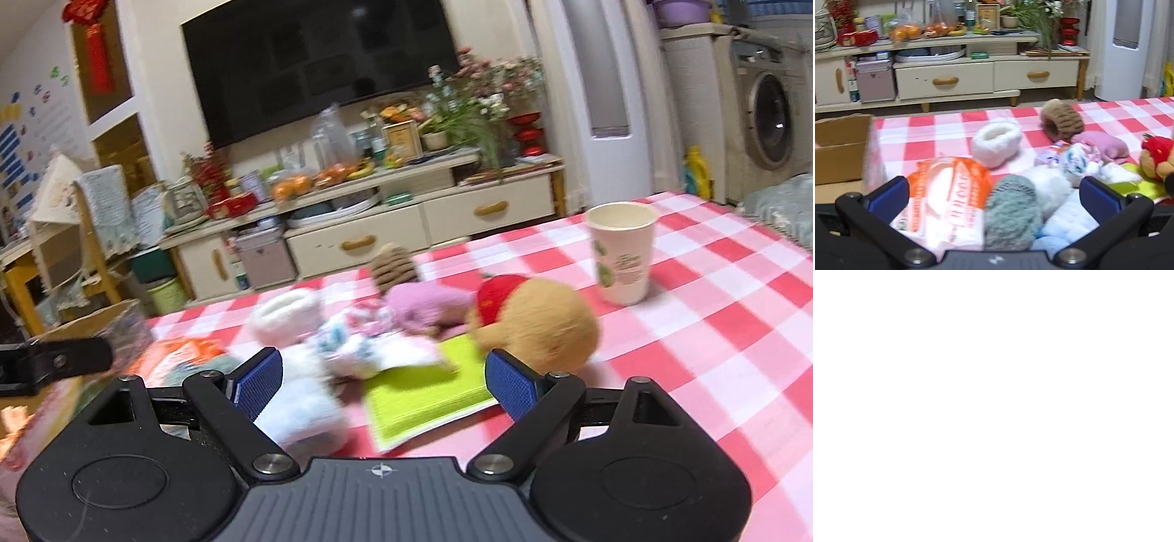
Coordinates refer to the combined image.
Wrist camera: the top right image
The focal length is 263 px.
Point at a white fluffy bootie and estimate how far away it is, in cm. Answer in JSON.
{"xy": [996, 141], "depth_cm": 36.8}
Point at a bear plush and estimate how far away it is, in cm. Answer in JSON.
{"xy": [1169, 156], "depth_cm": 29.3}
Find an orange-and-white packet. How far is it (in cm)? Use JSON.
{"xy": [948, 201], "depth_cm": 22.7}
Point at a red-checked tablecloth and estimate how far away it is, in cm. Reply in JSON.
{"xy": [1120, 113], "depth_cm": 55.0}
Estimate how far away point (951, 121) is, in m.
0.513
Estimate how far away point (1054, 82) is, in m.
1.558
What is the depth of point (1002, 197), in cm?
22.0
